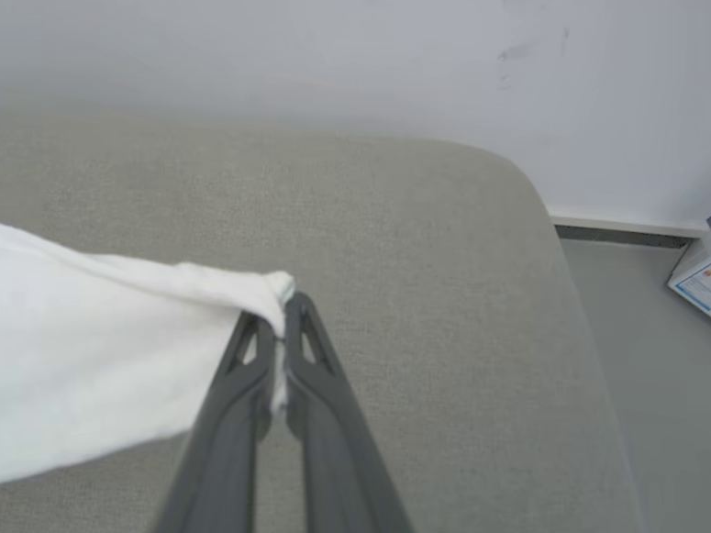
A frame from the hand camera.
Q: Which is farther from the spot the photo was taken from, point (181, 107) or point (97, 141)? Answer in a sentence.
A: I'd go with point (181, 107).
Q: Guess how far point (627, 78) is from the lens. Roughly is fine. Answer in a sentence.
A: The depth is 68 centimetres.
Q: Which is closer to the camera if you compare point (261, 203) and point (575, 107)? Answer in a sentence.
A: The nearer one is point (261, 203).
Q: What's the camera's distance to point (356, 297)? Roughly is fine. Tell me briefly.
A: About 38 centimetres.
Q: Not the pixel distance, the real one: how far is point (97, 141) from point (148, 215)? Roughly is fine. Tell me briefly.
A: Roughly 12 centimetres.
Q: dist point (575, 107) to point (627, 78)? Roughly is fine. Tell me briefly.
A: Around 7 centimetres, point to point.
